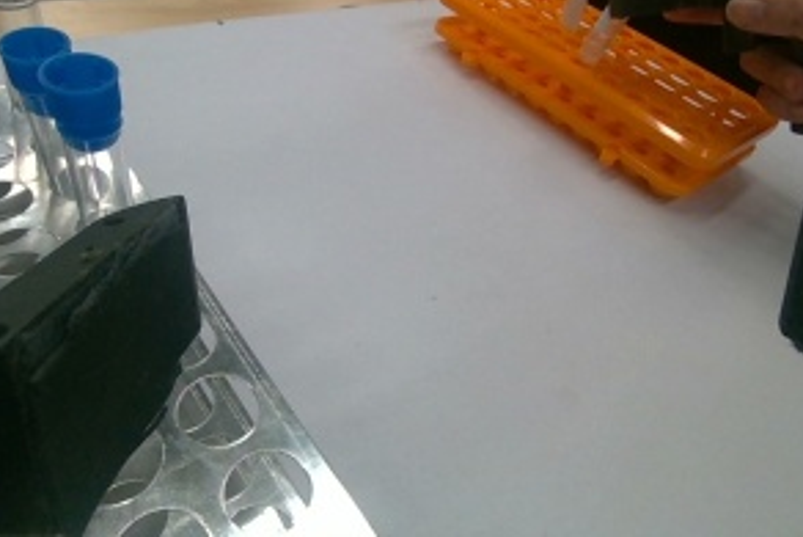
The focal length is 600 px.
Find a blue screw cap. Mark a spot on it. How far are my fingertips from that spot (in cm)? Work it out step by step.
Where the fingertips would meet: at (479, 217), depth ≈ 11.2 cm
Blue screw cap: at (75, 75), depth ≈ 14.1 cm
Forward = object depth - fingertip depth = 14.1 - 11.2 = 2.9 cm
Right of the fingertips ≈ -9.3 cm
Down from the fingertips ≈ -3.3 cm
Straight-line distance = sqrt(forward^2 + right^2 + down^2) = sqrt(2.9^2 + (-9.3)^2 + (-3.3)^2) = 10.3 cm
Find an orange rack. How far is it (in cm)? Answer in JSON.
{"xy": [672, 125], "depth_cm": 37.2}
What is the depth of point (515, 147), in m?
0.401
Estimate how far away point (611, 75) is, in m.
0.406
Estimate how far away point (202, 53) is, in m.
0.403
